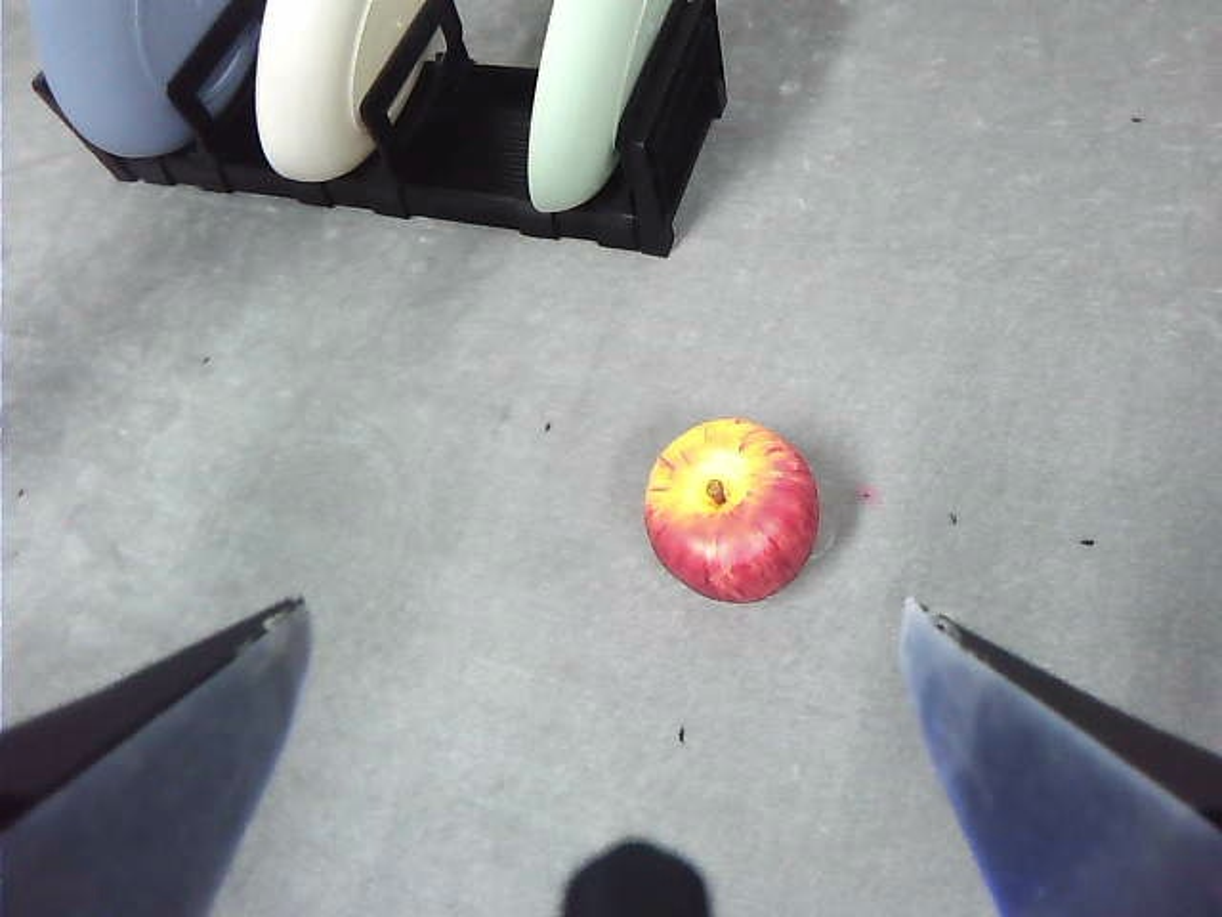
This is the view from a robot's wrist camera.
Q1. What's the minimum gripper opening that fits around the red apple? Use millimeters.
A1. About 69 mm

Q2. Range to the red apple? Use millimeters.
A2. About 330 mm

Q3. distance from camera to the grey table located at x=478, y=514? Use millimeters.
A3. About 419 mm

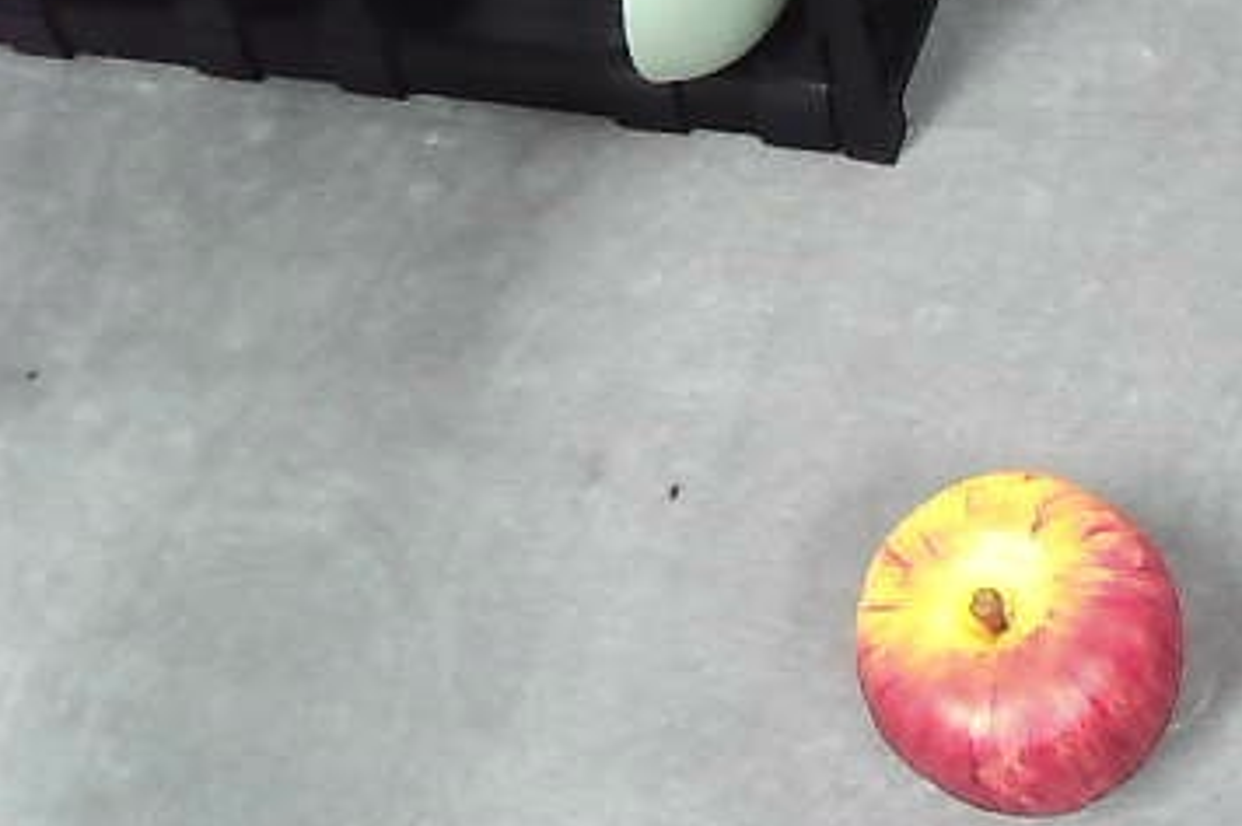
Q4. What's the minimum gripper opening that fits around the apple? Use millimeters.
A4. About 68 mm

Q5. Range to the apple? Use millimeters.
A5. About 322 mm

